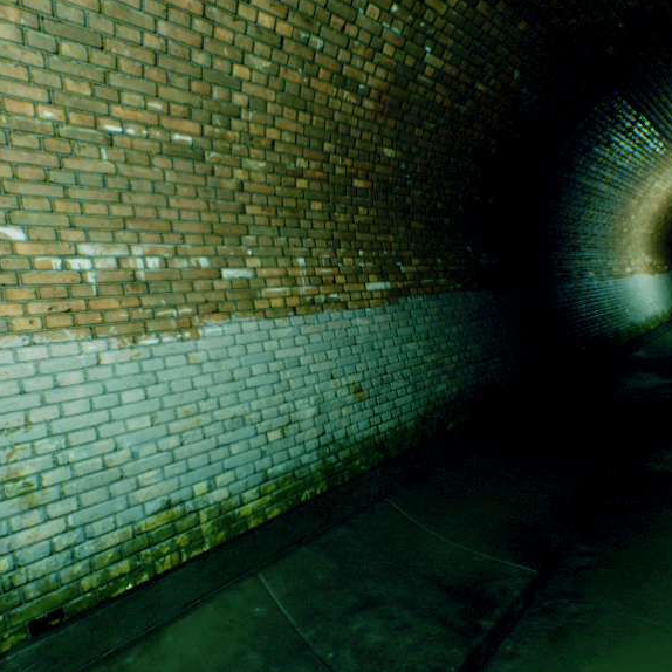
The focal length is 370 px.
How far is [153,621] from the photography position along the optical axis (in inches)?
88.2

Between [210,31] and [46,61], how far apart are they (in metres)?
1.08

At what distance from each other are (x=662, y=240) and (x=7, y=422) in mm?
18114

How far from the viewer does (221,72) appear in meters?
2.96

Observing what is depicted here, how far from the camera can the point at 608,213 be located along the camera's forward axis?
909cm

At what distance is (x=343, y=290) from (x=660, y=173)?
11.0 m

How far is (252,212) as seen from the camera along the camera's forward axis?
3.35 metres

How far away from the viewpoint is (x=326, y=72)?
3.41 m

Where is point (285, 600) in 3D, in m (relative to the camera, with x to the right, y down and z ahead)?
(-0.32, 1.70, 2.38)

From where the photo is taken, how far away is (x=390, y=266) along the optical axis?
4.37 meters

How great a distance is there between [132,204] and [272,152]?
50.7 inches

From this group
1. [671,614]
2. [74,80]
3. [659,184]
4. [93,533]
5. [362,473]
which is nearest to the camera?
[671,614]

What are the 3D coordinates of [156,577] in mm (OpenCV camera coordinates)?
(-1118, 1517, 2354)

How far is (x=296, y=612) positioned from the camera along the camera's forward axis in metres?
2.29

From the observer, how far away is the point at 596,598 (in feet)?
6.82

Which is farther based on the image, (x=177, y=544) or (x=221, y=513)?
(x=221, y=513)

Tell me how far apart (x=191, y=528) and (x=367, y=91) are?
411cm

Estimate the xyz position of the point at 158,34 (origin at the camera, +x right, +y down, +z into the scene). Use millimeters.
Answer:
(-1191, -2033, 2642)

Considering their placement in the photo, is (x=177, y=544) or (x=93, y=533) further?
(x=177, y=544)

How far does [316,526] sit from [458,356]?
2.81 meters

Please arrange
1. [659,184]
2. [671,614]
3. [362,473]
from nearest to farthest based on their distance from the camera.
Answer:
[671,614]
[362,473]
[659,184]

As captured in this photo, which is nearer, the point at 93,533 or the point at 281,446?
the point at 93,533

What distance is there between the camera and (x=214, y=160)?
10.2ft
